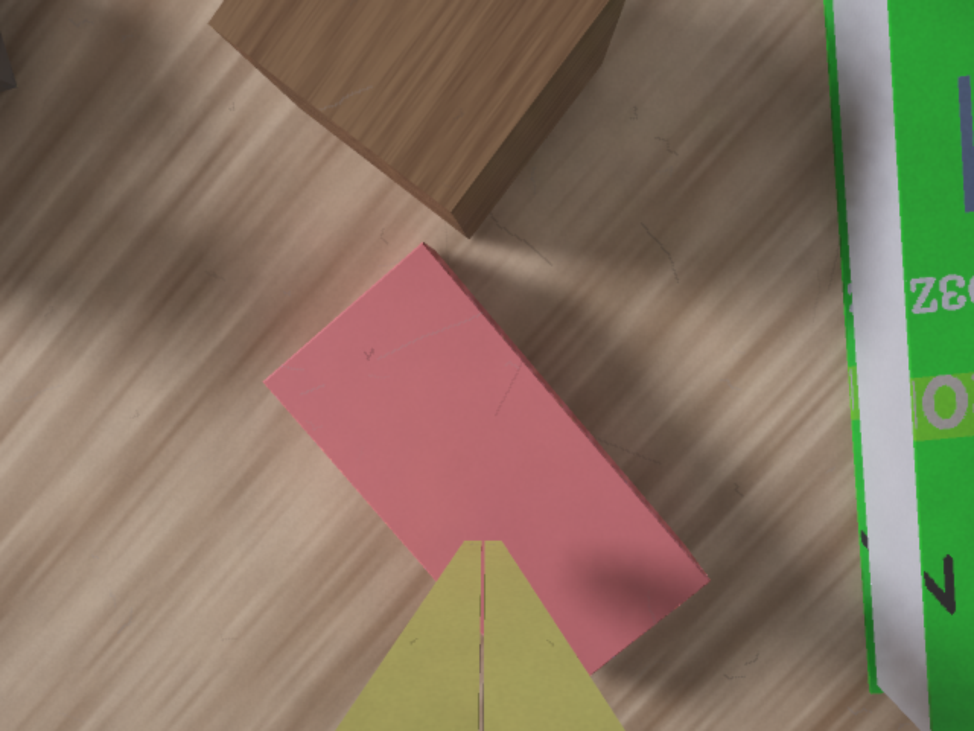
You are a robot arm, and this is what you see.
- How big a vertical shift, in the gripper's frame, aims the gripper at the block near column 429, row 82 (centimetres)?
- 8.2 cm up
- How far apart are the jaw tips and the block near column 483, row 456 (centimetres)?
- about 2.1 cm
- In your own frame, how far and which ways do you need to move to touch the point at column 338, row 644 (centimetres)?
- 3.4 cm to the left; 3.9 cm down; 2.8 cm forward
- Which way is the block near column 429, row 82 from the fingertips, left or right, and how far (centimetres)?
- 0.8 cm to the left
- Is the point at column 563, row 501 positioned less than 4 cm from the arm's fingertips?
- yep
